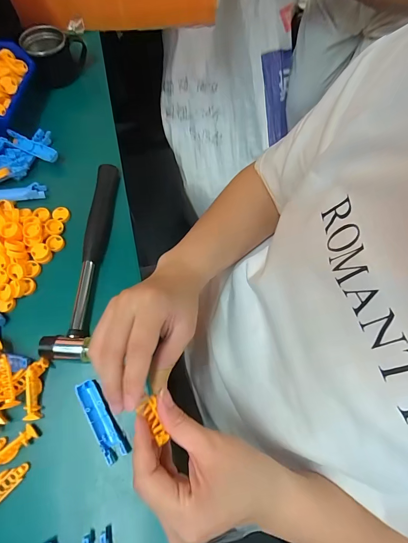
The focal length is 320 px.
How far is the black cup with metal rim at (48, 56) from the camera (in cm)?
45.9
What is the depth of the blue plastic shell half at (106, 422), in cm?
30.3
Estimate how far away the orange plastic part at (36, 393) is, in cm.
30.6
